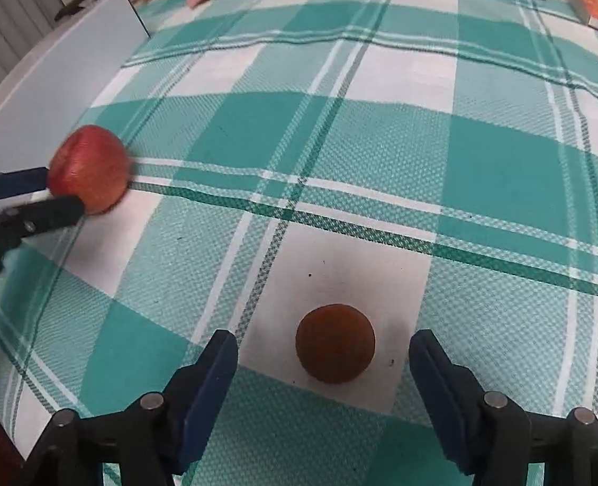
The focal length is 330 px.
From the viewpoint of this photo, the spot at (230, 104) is 23 centimetres away.
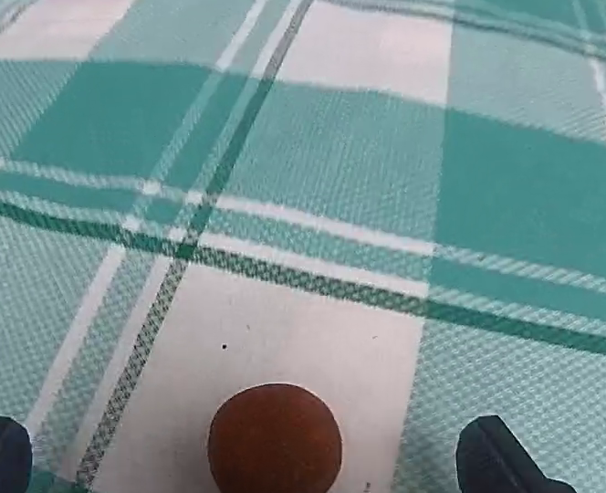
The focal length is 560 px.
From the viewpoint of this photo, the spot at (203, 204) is 19 centimetres away.
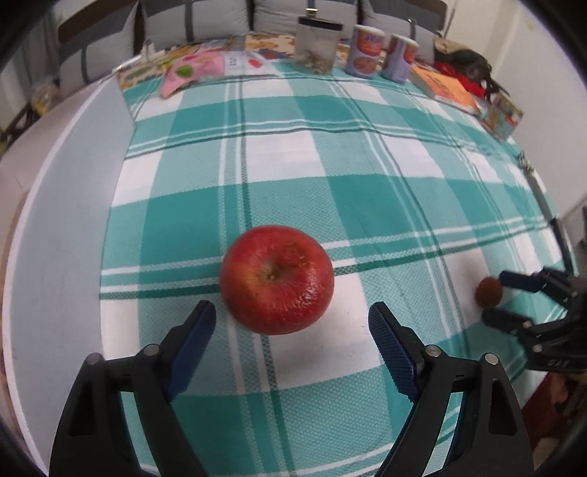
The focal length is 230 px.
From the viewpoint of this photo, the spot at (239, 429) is 11 centimetres away.
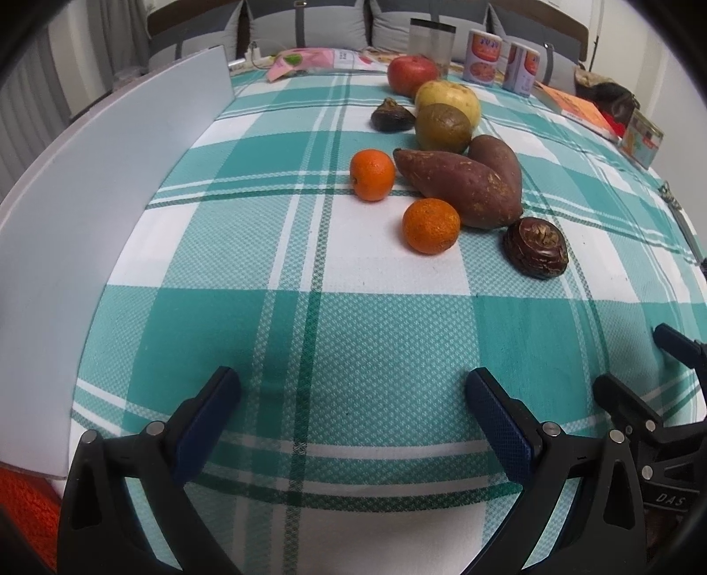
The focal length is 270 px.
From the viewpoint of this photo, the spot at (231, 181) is 19 centimetres away.
